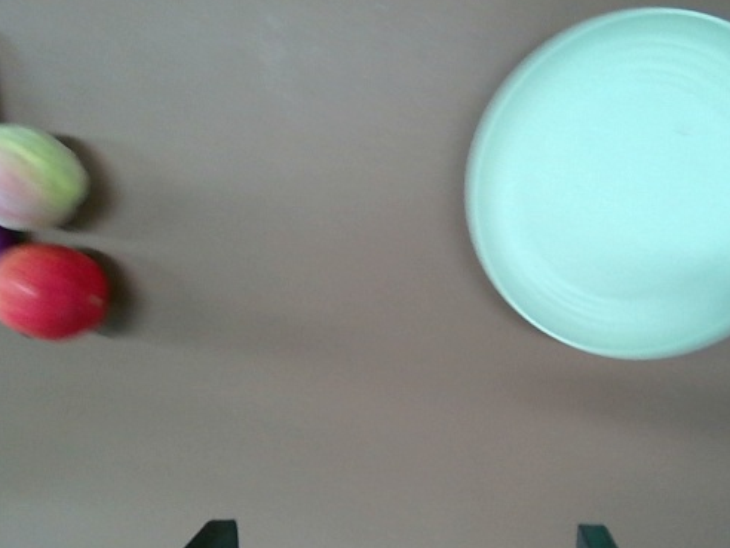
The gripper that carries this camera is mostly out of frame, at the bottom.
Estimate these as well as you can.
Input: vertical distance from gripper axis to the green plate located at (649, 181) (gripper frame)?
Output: 132 mm up
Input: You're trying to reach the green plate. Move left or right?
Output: right
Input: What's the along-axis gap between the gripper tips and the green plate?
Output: approximately 247 mm
